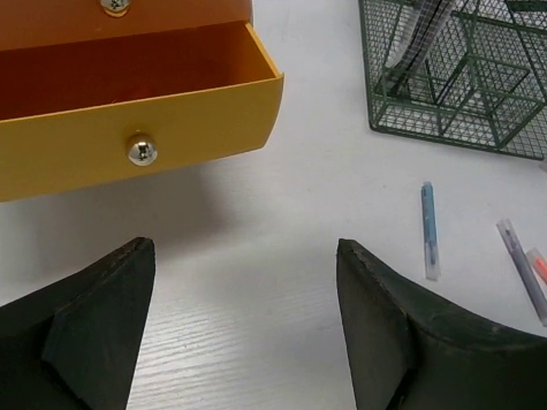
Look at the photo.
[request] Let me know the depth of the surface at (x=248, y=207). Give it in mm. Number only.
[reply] 470
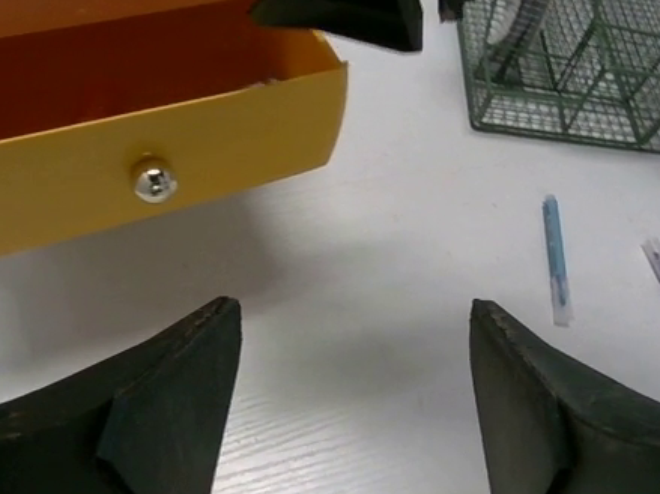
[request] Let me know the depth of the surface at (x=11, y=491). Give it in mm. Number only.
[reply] 61
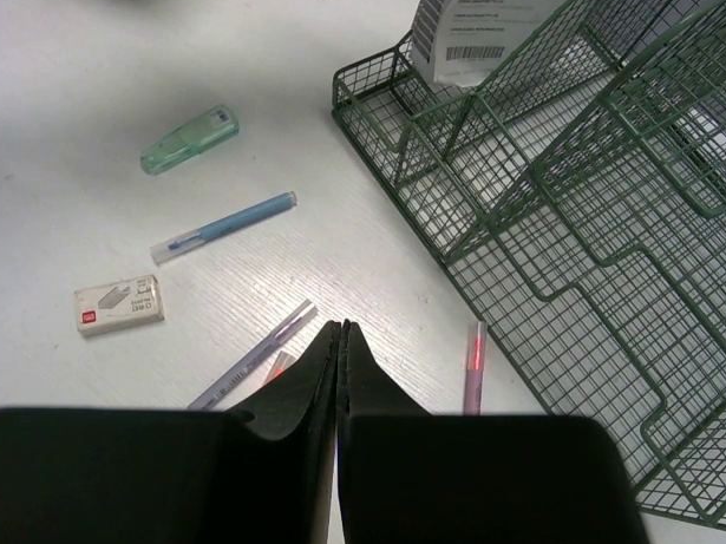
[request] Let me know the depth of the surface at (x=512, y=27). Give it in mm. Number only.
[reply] 355
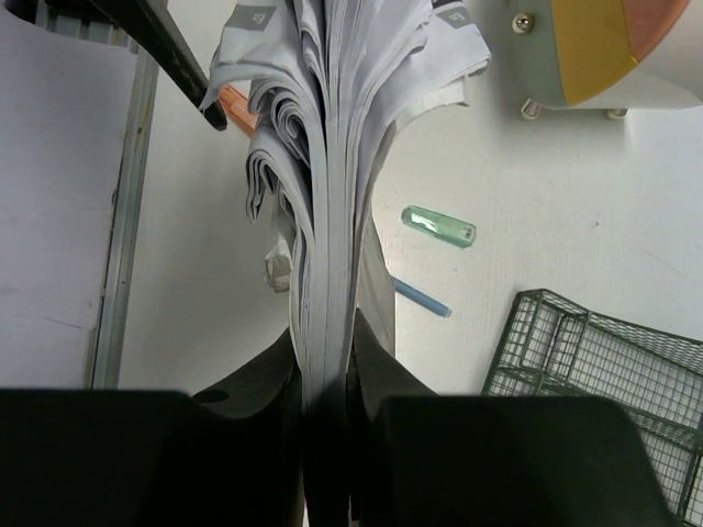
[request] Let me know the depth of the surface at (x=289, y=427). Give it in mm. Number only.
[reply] 70
